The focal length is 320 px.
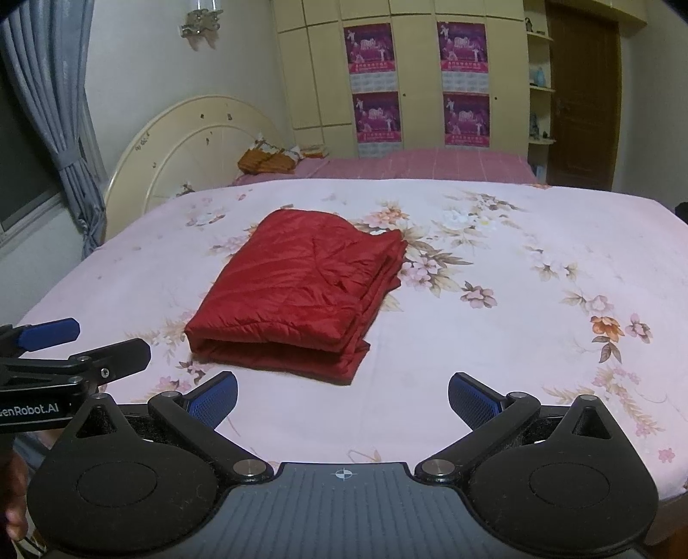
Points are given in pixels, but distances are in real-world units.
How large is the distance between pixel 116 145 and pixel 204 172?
0.63m

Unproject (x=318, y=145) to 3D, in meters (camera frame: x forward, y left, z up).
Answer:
(2.828, 0.295, 1.449)

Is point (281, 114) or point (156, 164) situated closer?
point (156, 164)

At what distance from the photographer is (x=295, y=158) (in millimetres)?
2284

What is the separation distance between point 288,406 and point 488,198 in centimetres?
70.5

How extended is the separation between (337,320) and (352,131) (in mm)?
2811

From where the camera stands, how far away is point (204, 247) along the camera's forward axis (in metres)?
0.68

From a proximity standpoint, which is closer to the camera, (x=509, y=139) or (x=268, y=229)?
(x=268, y=229)

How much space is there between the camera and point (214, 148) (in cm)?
178.9

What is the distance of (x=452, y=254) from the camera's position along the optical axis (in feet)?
1.85

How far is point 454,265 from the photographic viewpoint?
53.4 cm

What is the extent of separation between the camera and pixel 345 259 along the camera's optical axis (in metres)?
0.41

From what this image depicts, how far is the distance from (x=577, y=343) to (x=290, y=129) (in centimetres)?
301.7

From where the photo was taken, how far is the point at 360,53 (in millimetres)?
2175

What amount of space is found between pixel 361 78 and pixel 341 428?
9.428 feet

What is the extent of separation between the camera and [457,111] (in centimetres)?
230.8

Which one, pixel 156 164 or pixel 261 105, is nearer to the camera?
pixel 156 164

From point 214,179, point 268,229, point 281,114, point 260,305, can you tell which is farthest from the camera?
point 281,114

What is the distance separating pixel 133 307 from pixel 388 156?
2.00 metres

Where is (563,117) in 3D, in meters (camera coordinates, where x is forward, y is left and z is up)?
(2.357, -2.160, 1.837)

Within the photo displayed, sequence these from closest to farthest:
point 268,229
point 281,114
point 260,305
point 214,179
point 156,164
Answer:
point 260,305, point 268,229, point 156,164, point 214,179, point 281,114

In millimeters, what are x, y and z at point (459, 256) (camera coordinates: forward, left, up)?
(554, -195, 75)

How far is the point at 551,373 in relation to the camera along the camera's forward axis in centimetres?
31.7
